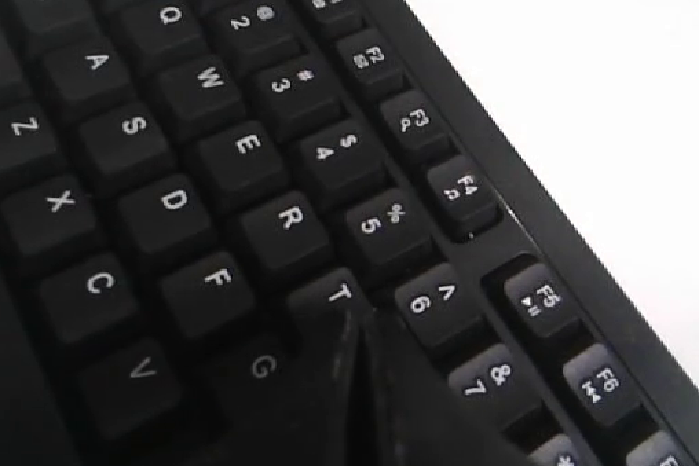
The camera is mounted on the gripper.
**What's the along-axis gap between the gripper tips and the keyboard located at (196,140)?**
1.6 inches

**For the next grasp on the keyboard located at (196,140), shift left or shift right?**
left

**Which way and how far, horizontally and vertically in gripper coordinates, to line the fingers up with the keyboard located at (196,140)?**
left by 1.4 inches and up by 1.4 inches

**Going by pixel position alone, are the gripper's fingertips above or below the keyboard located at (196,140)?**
below

